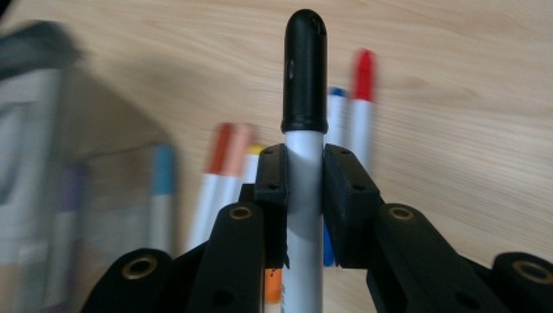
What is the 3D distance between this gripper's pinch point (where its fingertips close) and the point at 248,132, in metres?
0.136

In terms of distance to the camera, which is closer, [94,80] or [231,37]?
[231,37]

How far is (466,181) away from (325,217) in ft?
0.499

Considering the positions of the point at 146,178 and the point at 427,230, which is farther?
the point at 146,178

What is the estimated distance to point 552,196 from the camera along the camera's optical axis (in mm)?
180

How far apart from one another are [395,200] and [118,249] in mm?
244

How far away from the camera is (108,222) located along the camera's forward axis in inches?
10.63

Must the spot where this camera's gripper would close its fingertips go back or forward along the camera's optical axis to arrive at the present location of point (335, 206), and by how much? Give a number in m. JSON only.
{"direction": "back", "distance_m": 0.028}

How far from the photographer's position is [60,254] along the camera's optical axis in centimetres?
26.3

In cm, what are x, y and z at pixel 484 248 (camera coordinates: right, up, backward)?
(13.6, -6.0, -18.3)

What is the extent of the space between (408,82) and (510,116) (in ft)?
0.237

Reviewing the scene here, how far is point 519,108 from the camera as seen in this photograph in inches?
7.81

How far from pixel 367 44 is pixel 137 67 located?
0.246m

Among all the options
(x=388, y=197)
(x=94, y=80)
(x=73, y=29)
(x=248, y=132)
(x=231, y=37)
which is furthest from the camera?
(x=73, y=29)

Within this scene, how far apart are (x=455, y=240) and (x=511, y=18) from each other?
175 mm

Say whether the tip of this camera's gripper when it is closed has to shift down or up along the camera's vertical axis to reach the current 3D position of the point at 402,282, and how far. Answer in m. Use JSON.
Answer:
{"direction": "down", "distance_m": 0.018}

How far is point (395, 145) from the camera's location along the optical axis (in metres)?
0.216

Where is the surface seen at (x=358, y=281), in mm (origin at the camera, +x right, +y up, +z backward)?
(58, -88, -198)

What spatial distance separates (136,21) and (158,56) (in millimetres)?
69

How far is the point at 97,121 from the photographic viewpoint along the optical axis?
311 millimetres

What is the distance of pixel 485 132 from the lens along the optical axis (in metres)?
0.200

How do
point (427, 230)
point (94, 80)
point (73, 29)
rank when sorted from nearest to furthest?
point (427, 230), point (94, 80), point (73, 29)

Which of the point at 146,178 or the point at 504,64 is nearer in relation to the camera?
the point at 504,64

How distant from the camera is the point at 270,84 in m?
0.261

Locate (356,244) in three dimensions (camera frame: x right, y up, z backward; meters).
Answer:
(0.022, -0.024, -0.077)

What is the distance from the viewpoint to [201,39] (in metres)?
0.300

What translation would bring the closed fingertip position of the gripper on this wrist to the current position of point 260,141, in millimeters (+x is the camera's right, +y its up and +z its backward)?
(-23, 19, -136)
